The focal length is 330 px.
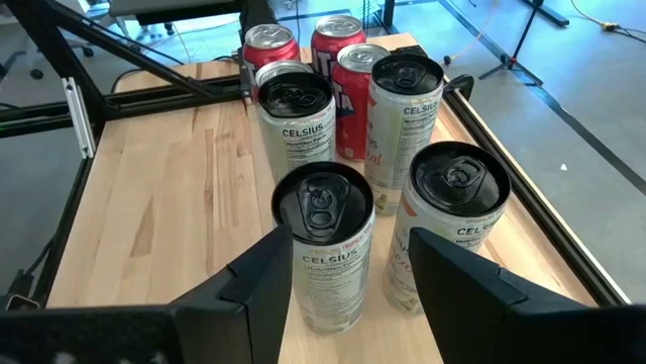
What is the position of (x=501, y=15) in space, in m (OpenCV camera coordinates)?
(1.505, -1.454, 2.837)

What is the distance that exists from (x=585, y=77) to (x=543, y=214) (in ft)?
7.622

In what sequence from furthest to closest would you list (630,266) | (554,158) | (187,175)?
(554,158) > (630,266) > (187,175)

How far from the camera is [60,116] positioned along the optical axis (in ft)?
2.261

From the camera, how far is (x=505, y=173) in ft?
0.601

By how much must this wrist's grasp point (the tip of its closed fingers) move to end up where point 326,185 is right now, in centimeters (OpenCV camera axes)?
(-1.2, -1.6, 7.2)

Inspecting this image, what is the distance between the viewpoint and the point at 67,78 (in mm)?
615

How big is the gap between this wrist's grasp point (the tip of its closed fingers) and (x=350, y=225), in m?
0.057

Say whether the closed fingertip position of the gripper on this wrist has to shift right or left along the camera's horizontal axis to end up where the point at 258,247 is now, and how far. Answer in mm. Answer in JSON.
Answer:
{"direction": "left", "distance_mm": 29}

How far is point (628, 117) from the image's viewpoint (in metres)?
1.916

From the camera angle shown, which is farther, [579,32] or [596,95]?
[579,32]

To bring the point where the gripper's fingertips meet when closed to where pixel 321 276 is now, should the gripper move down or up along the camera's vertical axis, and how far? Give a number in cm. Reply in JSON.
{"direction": "down", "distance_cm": 3.4}

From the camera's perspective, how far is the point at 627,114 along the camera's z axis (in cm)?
193.6

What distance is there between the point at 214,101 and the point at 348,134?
0.475 meters

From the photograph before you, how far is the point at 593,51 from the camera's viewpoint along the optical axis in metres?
2.400

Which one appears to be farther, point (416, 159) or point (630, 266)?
point (630, 266)

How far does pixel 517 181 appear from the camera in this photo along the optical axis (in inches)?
21.49

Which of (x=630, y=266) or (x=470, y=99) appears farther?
(x=470, y=99)

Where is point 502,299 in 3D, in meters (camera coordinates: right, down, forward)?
(0.032, 0.022, 0.061)

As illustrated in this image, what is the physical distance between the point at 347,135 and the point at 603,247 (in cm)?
159.1

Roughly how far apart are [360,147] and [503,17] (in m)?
3.163

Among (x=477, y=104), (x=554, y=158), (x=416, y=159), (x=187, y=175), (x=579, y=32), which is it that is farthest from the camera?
(x=579, y=32)

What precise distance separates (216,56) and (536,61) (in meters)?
2.313

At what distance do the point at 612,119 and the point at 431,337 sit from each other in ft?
7.307

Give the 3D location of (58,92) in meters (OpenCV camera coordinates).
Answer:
(-1.913, -0.627, 2.273)

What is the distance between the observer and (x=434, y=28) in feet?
8.886

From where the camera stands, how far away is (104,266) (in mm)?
479
